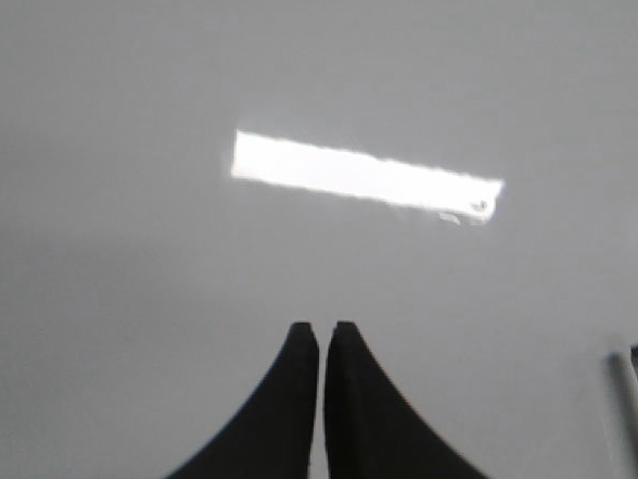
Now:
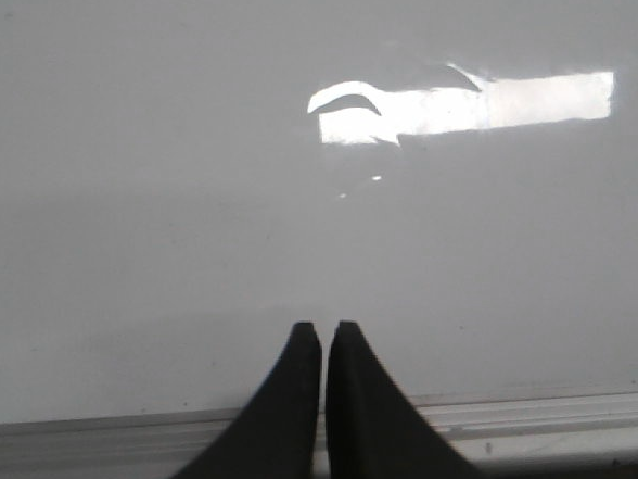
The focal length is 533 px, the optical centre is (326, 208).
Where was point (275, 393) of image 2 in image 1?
on the gripper
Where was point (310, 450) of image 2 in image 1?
on the gripper
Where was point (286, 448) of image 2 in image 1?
on the gripper
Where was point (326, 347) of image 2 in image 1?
on the gripper
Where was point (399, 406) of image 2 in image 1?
on the gripper
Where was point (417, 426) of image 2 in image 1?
on the gripper
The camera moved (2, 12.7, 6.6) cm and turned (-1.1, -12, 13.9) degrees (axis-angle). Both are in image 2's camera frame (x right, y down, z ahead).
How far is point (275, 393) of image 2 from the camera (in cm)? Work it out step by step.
In image 1: it moves with the camera, so can't triangulate
Depth by eye ≈ 8.3 cm
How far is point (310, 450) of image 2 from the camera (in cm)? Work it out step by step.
In image 1: it moves with the camera, so can't triangulate
Depth by eye ≈ 6.9 cm
